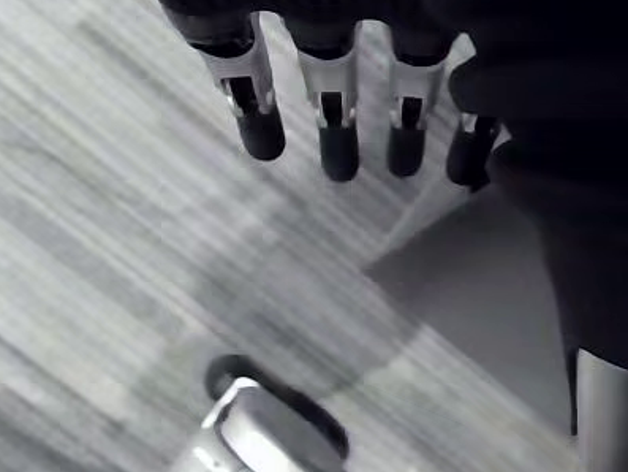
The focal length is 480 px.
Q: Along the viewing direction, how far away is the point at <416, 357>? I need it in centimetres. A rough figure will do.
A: 60 cm or so.
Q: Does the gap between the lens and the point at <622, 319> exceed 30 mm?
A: yes
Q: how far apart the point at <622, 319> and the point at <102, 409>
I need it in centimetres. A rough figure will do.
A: I'd say 61 cm.
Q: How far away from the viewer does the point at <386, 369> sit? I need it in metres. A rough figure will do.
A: It's 0.60 m away.
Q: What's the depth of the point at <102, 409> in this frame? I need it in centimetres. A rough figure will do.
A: It's about 57 cm away.
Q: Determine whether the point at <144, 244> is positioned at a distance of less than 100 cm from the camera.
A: yes
